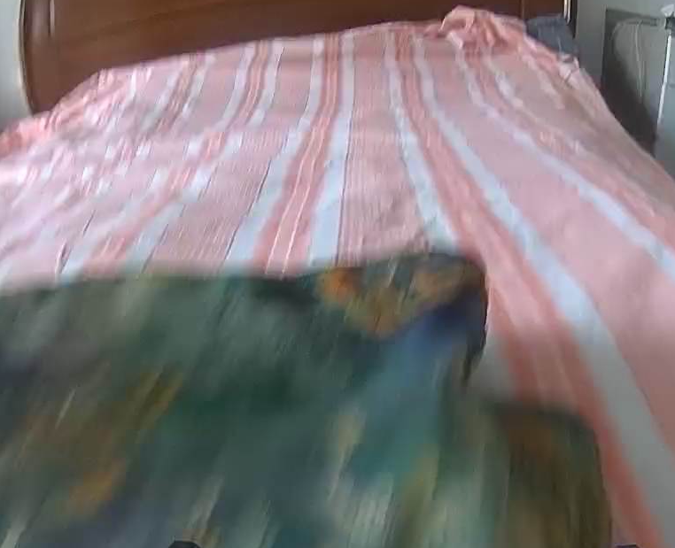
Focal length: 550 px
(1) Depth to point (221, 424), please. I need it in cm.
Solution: It's roughly 21 centimetres from the lens.
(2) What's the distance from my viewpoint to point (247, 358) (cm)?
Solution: Depth: 25 centimetres.
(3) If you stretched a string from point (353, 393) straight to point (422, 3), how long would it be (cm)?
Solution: About 165 centimetres.
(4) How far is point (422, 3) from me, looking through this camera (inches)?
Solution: Close to 62 inches.
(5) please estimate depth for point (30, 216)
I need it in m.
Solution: 0.76 metres.
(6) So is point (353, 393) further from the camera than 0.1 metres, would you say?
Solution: yes
